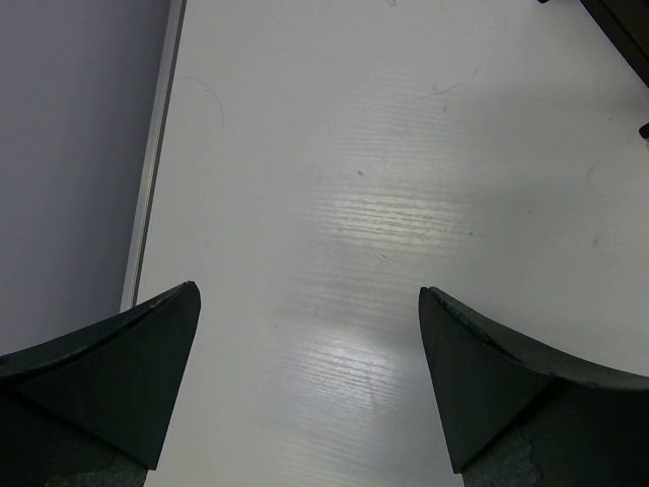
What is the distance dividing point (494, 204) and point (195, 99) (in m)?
0.222

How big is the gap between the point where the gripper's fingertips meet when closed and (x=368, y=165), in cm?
13.2

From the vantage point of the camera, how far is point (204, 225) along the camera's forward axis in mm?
284

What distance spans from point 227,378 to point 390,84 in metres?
0.224

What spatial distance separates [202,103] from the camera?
291mm

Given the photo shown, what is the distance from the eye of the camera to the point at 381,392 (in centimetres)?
24.4

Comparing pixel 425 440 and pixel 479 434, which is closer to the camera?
pixel 479 434

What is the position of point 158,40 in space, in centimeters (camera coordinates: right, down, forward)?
(-13.6, -17.1, 32.6)

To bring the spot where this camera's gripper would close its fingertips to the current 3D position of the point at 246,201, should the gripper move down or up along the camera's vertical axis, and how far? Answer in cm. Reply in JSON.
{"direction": "up", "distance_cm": 4.9}

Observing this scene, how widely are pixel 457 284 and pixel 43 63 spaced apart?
0.300 m

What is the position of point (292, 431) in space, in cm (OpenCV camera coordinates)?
(-2.0, 12.1, 25.7)

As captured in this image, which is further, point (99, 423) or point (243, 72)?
point (243, 72)

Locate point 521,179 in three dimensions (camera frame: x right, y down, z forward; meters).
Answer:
(0.117, -0.039, 0.231)

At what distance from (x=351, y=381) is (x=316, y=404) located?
0.028m

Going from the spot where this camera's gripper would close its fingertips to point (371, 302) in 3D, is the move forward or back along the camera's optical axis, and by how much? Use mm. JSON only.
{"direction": "forward", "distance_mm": 100}

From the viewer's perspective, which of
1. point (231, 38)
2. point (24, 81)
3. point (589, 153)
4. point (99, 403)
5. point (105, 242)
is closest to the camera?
point (99, 403)

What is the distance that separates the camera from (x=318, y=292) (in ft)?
0.849

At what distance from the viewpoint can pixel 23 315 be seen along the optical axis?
264mm

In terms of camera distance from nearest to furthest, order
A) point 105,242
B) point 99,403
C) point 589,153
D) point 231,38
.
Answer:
point 99,403, point 589,153, point 231,38, point 105,242

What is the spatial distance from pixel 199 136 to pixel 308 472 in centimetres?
24.3

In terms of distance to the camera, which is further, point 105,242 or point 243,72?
point 105,242

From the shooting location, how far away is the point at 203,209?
11.22 inches

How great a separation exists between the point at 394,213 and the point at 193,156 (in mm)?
153

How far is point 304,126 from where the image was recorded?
26.9 cm

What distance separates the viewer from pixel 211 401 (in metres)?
0.274

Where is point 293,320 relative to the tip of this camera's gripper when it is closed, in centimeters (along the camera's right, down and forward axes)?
(-1.3, 3.1, 11.3)

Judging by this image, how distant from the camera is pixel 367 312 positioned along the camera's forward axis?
0.820 feet
